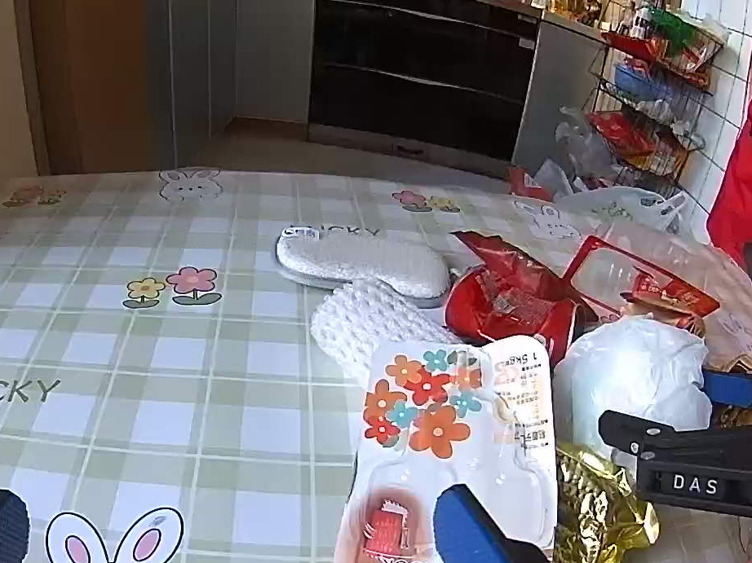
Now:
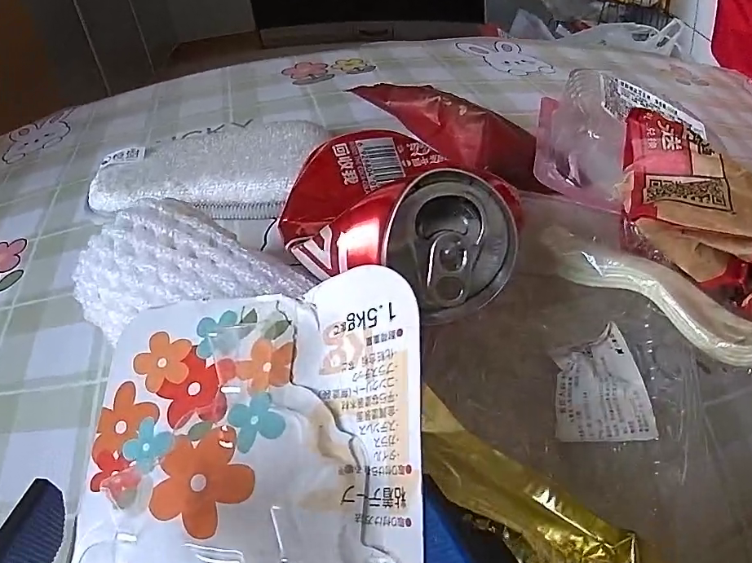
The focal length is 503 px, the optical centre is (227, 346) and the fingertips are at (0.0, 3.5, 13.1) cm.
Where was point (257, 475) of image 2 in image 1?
[471, 428]
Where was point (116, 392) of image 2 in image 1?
[375, 384]
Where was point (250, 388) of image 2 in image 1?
[459, 388]
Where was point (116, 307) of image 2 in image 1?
[357, 337]
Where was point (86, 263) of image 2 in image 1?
[333, 306]
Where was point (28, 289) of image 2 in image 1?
[231, 309]
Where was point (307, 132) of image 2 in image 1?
[431, 253]
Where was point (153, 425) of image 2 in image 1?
[404, 403]
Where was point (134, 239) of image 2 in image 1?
[369, 300]
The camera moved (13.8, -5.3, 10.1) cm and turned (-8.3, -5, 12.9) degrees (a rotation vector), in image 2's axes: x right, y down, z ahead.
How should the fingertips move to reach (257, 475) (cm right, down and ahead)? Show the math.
Match in image 1: (471, 428)
Lens distortion: too large to triangulate
Estimated depth ≈ 12.2 cm
Right of the camera = (x − centre x) × depth / focal length = (257 − 227) × 12.2 / 503 = 0.7 cm
Down from the camera = (y − centre y) × depth / focal length = (475 − 346) × 12.2 / 503 = 3.1 cm
Offset = (right, down, depth) − fingertips = (0.7, 3.1, 12.2) − (0.0, 3.5, 13.1) = (0.7, -0.4, -0.9) cm
Between the fingers? yes
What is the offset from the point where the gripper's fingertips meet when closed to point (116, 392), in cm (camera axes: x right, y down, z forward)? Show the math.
Match in image 1: (375, 384)
Lens distortion: small
Corrected for the turn = (375, 384) rotated by (8.3, 5, -12.9) degrees = (421, 271)
Disparity in x = 421 − 116 = 305 px
Pixels from centre = 421 − 227 = 194 px
Depth = (focal length × move right − pixels from centre × move ahead) / disparity = (503 × 13.8 − 194 × 10.1) / 305 = (6941.4 − 1959.4) / 305 = 4982 / 305 = 16.3 cm
Right of the camera = (x − centre x) × depth / focal length = (116 − 227) × 16.3 / 503 = -3.6 cm
Down from the camera = (y − centre y) × depth / focal length = (392 − 346) × 16.3 / 503 = 1.5 cm
Offset = (right, down, depth) − fingertips = (-3.6, 1.5, 16.3) − (0.0, 3.5, 13.1) = (-3.6, -2.0, 3.2) cm
Between the fingers? no
